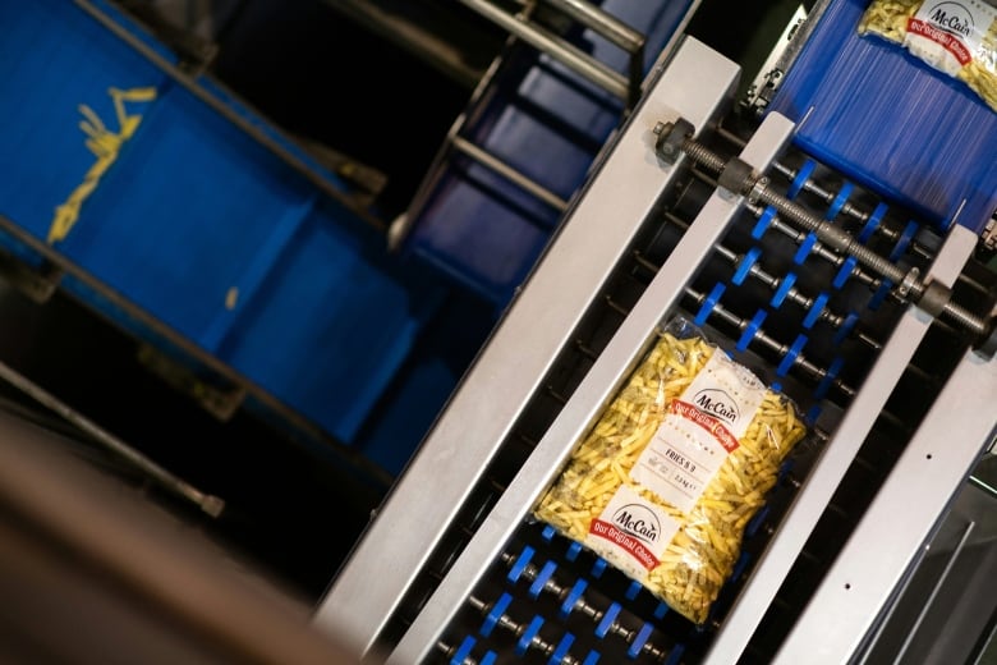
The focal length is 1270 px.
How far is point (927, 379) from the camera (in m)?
2.042
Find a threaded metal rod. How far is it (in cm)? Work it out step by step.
Location: (832, 235)
Endpoints: (681, 143), (986, 333)
Size in the image = √((986 - 681)² + (333 - 143)²) = 359 px
Actual size ≈ 55.2 cm
Depth = focal length × actual size / size in the image = 1270 × 55.2 / 359 = 195.3 cm
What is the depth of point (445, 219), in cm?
273.2
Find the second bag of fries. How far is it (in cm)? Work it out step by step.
Location: (675, 469)
Endpoints: (626, 574), (729, 357)
Size in the image = √((729 - 626)² + (574 - 357)²) = 240 px
Actual size ≈ 37.9 cm
Depth = focal length × actual size / size in the image = 1270 × 37.9 / 240 = 200.6 cm
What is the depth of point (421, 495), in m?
1.999
